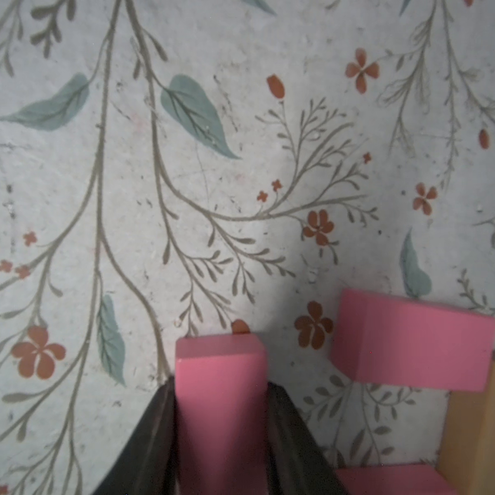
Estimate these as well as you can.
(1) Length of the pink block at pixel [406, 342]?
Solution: 63 mm
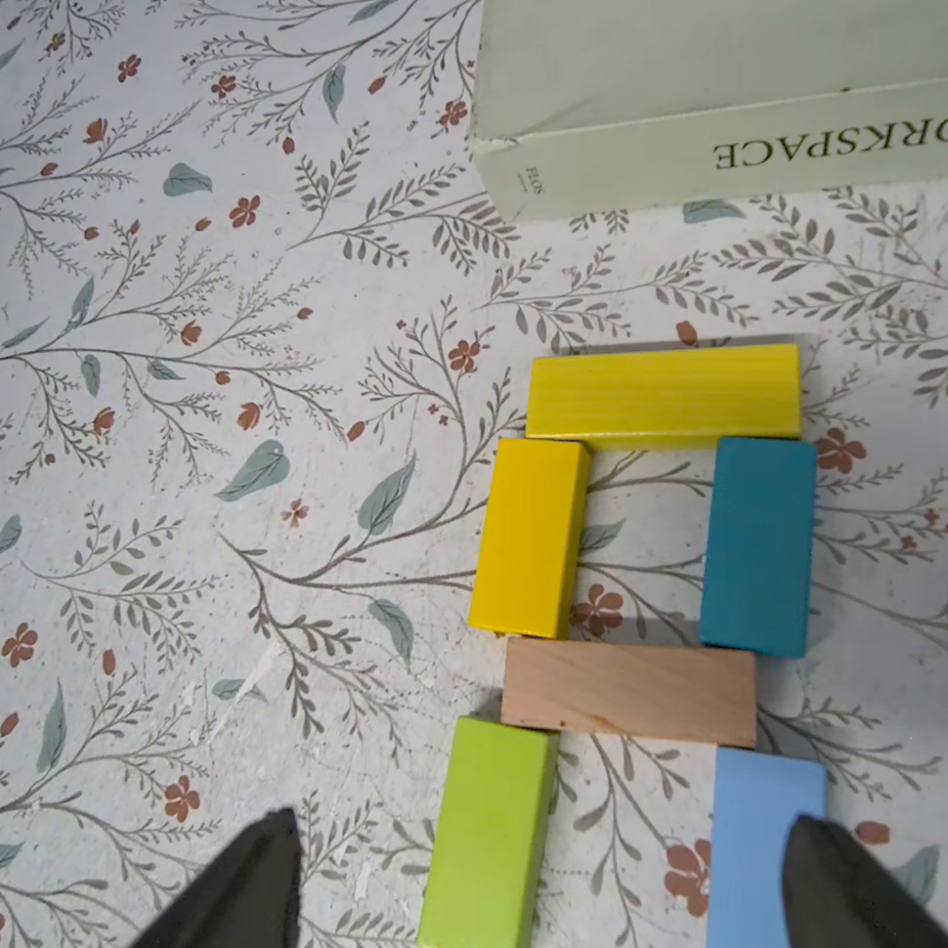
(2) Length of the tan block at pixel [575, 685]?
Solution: 75 mm
